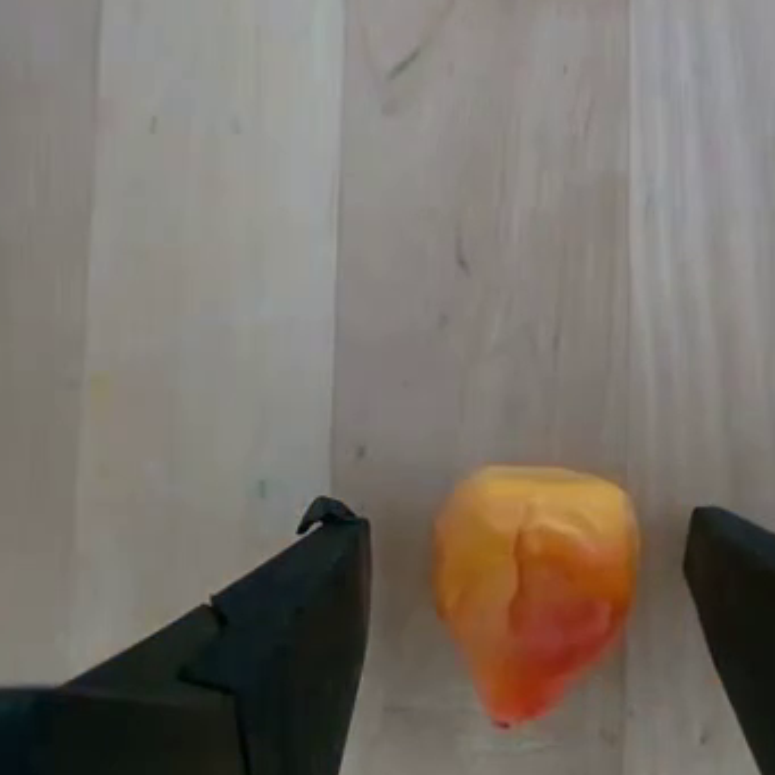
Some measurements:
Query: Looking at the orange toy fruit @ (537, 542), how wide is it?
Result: 0.023 metres
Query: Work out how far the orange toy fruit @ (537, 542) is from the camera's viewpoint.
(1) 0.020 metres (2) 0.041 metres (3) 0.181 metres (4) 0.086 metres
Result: (4)
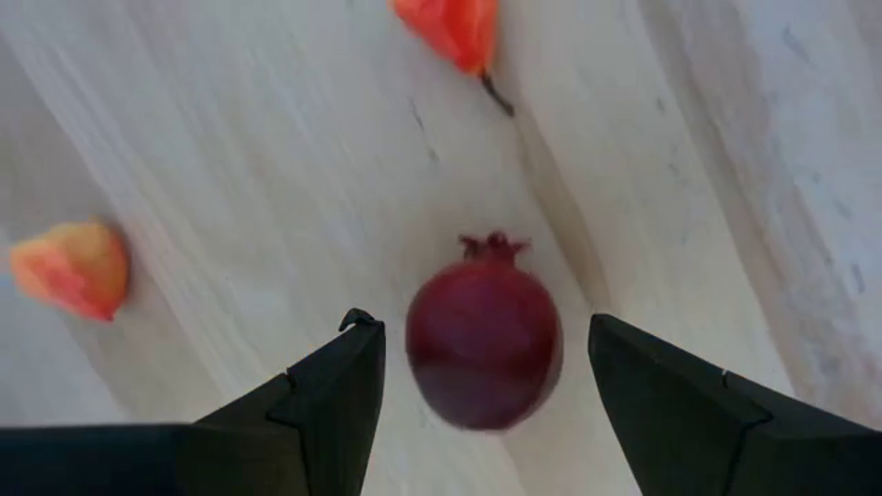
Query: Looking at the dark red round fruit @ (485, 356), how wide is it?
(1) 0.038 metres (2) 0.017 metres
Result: (1)
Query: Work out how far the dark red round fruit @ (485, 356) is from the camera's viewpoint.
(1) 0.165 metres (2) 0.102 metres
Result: (2)
